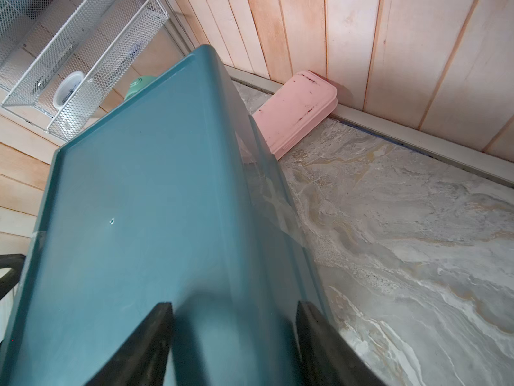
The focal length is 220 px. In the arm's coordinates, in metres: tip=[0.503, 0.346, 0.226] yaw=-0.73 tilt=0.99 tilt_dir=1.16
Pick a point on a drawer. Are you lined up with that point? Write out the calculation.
Drawer: pixel (146, 206)
Spot straight below the gripper: (237, 313)
Gap right in the picture: about -0.054 m
Gap up in the picture: about 0.053 m
Picture right, in the arm's axes = (cos(yaw), sin(yaw)) = (cos(-0.73), sin(-0.73)) = (0.745, -0.667)
Picture up, in the arm's axes = (-sin(yaw), cos(yaw)) = (0.667, 0.745)
Move = gap right * picture right + gap up * picture up = -0.054 * (0.745, -0.667) + 0.053 * (0.667, 0.745) = (-0.005, 0.076) m
New position = tip + move = (0.503, 0.346) + (-0.005, 0.076) = (0.498, 0.422) m
Distance to move = sqrt((-0.005)^2 + 0.076^2) = 0.076 m
Lined up (within 0.02 m)? 0.076 >= 0.02, so no
